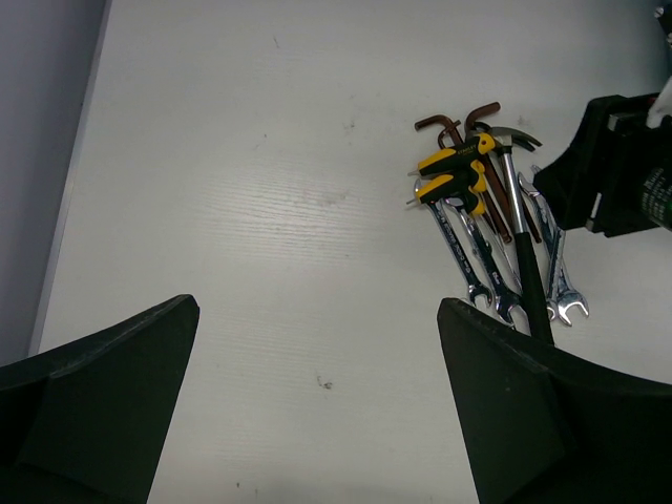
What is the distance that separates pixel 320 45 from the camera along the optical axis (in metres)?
0.46

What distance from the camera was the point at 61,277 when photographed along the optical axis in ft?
1.33

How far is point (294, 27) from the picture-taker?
1.524 feet

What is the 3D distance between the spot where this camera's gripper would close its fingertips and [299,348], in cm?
26.2

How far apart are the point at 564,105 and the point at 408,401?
0.37 m

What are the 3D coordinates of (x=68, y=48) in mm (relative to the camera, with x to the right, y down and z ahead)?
(-297, -238, 459)

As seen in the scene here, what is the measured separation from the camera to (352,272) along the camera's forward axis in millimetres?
415

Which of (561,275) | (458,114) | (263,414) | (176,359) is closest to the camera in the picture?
(176,359)

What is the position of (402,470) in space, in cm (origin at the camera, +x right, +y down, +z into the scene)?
(6.7, 20.0, 38.3)

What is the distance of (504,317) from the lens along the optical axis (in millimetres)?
409

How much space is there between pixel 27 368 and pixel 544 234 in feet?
1.48

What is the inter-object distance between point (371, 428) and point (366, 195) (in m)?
0.23

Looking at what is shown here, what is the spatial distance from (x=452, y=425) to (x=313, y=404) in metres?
0.14

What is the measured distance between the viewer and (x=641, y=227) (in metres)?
0.30

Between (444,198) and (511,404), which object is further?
(444,198)

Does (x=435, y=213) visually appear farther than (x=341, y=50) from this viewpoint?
No

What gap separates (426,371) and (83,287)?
350 millimetres

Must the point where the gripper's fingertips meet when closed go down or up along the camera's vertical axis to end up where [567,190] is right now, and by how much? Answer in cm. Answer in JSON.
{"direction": "up", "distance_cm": 7.1}

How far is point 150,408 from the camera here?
11.3 centimetres

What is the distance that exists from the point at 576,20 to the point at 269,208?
426mm

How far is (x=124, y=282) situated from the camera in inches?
16.01

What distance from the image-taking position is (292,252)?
0.42 metres

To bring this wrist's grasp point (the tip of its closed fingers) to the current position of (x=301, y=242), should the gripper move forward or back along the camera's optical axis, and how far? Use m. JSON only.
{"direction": "forward", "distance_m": 0.270}

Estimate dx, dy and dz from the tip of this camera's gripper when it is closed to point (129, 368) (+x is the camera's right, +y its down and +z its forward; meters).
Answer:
(-0.045, 0.010, -0.048)

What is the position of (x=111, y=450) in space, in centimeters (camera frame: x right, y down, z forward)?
(-5.1, 4.4, 9.4)

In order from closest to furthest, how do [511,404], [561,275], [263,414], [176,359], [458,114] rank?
[511,404] → [176,359] → [263,414] → [561,275] → [458,114]

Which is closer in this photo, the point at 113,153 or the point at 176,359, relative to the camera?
the point at 176,359
